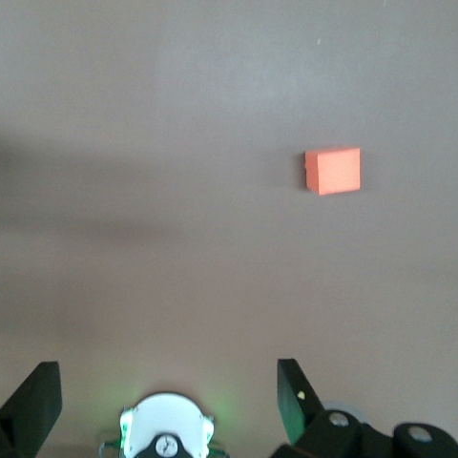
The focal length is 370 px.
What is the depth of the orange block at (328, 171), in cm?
52.1
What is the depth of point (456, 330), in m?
0.69
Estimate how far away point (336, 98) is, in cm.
56.5
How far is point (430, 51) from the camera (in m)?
0.54
